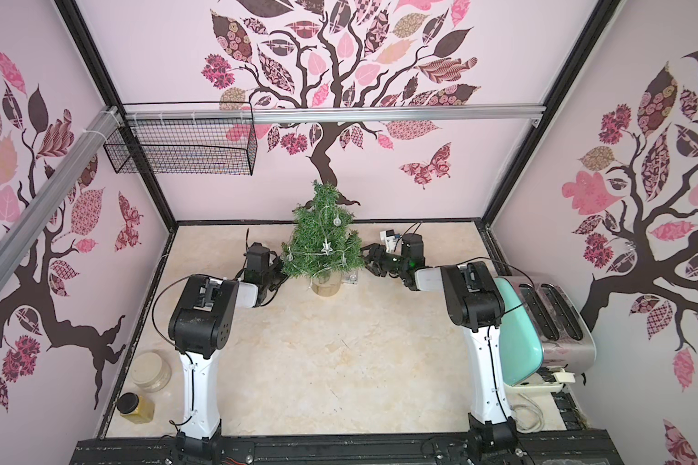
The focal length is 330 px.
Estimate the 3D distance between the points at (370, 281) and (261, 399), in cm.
47.6
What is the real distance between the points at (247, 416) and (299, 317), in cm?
29.6
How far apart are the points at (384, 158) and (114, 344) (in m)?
0.98
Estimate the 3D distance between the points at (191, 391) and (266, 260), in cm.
37.6
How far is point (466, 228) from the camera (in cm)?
122.3
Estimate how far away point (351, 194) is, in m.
1.22
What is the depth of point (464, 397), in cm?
84.0
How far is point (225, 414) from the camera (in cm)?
82.3
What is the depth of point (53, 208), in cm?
67.1
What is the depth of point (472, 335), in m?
0.66
